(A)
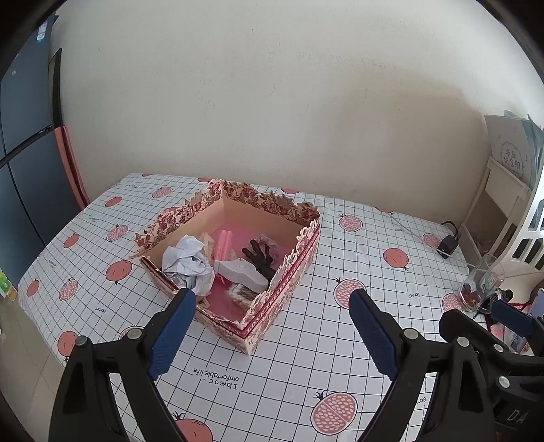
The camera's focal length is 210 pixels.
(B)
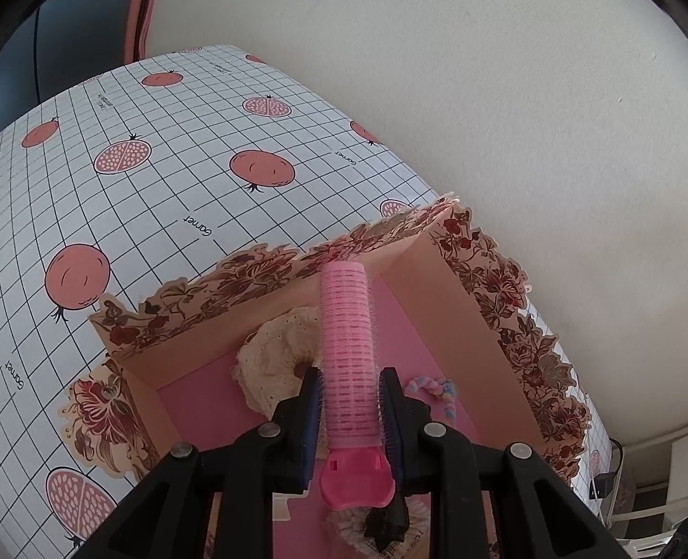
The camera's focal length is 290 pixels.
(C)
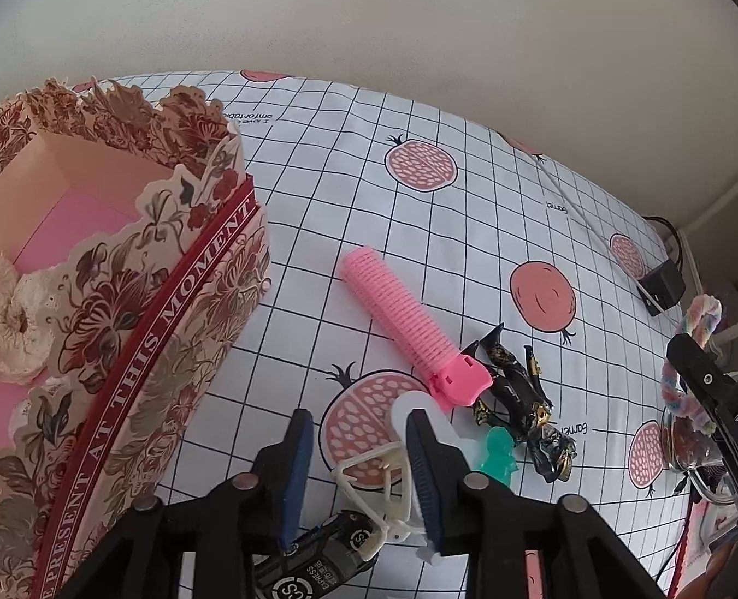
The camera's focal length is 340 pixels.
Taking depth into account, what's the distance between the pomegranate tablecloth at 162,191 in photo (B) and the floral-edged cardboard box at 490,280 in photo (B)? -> It comes to 28.2cm.
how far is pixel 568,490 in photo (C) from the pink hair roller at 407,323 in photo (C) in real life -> I get 17.0cm.
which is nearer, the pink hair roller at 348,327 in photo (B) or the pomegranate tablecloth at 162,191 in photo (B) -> Pretty sure it's the pink hair roller.
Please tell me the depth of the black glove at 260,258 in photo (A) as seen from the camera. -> About 35.6cm from the camera.
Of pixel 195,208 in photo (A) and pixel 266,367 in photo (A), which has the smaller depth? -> Pixel 266,367 in photo (A), it seems.
